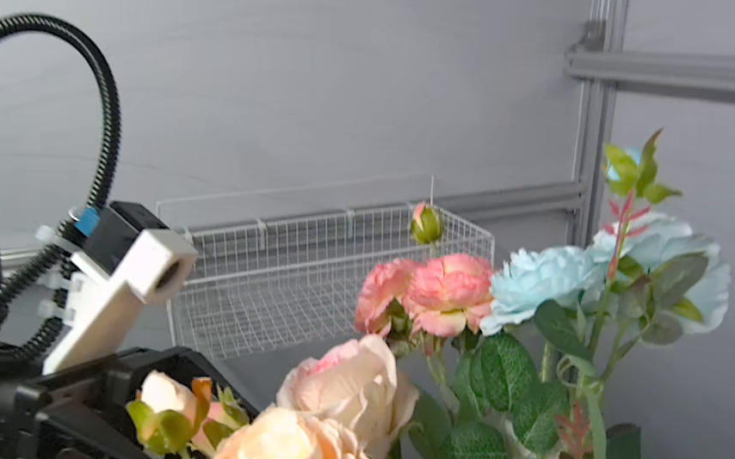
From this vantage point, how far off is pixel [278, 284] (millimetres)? 746 millimetres
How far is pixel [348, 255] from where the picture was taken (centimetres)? 78.1 centimetres
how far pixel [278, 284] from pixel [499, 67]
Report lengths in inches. 15.7 inches
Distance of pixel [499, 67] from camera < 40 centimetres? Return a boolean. false
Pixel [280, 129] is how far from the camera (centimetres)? 69.7 centimetres
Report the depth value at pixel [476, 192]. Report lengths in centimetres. 84.4 centimetres
